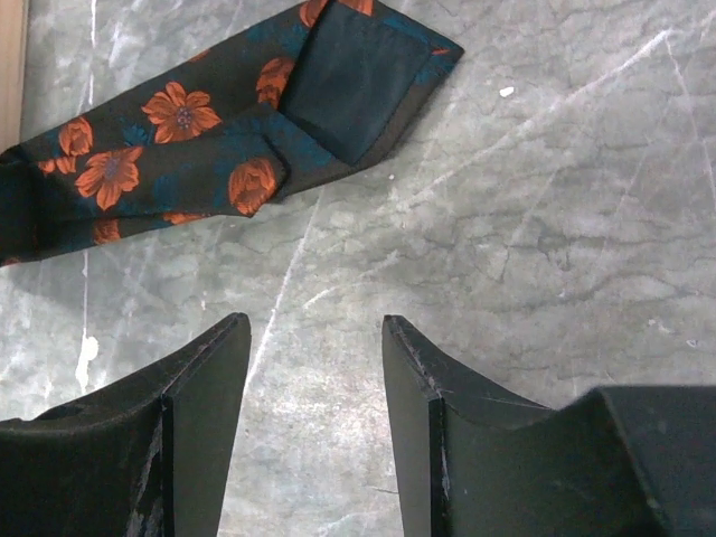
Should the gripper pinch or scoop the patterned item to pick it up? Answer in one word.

pinch

At what distance from the camera does the counter at column 577, row 224 appear?

6.2 in

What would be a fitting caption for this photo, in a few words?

Gripper above a floral cloth on grey marble

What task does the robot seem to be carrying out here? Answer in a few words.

folding or unfolding a cloth

